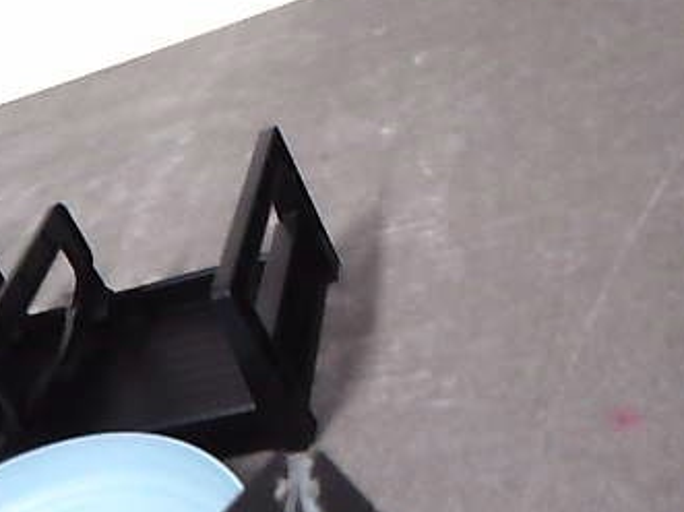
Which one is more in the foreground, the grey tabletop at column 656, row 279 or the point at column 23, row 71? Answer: The grey tabletop at column 656, row 279.
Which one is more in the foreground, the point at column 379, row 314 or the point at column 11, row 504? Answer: The point at column 11, row 504.
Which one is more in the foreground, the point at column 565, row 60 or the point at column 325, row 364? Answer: The point at column 325, row 364.
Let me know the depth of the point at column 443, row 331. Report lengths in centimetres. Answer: 37.6 cm.
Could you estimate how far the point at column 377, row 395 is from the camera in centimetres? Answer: 36.0 cm.
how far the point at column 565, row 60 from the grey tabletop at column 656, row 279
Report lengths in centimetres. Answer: 20.2 cm.
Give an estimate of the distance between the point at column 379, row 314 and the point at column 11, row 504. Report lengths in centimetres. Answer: 16.6 cm.
